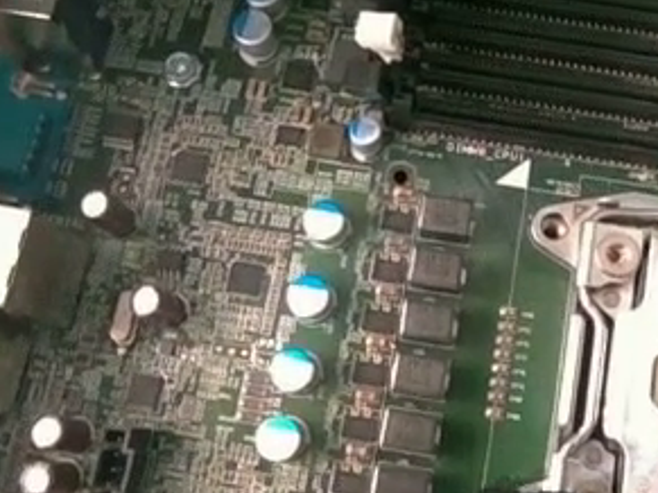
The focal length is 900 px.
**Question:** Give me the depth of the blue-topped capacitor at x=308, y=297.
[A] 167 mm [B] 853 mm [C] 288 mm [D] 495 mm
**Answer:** [A]

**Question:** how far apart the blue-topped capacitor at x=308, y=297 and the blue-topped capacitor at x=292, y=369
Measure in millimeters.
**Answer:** 13 mm

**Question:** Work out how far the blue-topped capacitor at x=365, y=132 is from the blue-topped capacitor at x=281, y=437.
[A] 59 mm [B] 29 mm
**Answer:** [A]

